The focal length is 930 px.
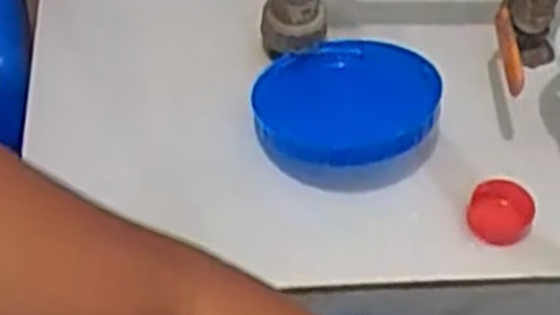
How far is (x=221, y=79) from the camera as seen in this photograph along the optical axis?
0.649 metres

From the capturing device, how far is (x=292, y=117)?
59.6 cm

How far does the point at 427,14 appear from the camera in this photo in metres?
0.703

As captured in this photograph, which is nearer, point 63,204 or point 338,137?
point 63,204

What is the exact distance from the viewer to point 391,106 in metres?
0.593

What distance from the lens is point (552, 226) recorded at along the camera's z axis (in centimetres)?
59.3

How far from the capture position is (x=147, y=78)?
2.153 feet

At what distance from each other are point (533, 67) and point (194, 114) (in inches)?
9.59

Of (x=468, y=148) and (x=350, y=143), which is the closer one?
(x=350, y=143)

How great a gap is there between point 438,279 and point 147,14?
0.943 ft

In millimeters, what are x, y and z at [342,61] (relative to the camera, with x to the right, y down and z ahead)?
(43, -66, 648)

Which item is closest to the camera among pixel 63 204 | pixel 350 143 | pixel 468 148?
pixel 63 204

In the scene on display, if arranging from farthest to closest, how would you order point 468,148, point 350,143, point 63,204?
point 468,148, point 350,143, point 63,204

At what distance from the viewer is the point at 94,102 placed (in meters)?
0.647

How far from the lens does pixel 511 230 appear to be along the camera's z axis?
58.5cm

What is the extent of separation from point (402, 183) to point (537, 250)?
96 millimetres

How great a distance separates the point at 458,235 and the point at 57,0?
331 millimetres

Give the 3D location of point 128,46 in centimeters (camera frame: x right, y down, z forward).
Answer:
(-10.9, -7.9, 66.8)

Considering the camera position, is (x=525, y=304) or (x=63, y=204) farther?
(x=525, y=304)

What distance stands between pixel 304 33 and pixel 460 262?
7.36 inches

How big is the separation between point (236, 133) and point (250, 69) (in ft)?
0.170

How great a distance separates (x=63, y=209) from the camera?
12.64 inches

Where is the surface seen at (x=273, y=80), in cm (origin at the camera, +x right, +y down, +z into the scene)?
(-0.5, -5.2, 63.6)
